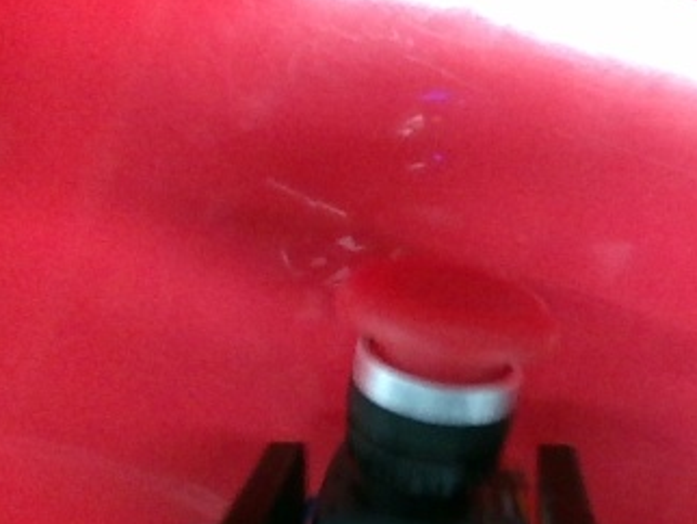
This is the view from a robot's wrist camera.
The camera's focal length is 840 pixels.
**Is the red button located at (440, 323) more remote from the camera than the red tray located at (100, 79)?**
No

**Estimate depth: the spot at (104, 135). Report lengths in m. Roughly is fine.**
Close to 0.18 metres.

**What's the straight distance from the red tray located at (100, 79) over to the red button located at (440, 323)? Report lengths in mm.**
~89 millimetres

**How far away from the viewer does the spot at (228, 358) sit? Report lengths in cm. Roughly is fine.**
Close to 18 centimetres.

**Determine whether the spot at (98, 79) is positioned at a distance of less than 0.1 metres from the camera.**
No

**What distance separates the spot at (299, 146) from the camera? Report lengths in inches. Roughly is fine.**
Somewhere near 7 inches.

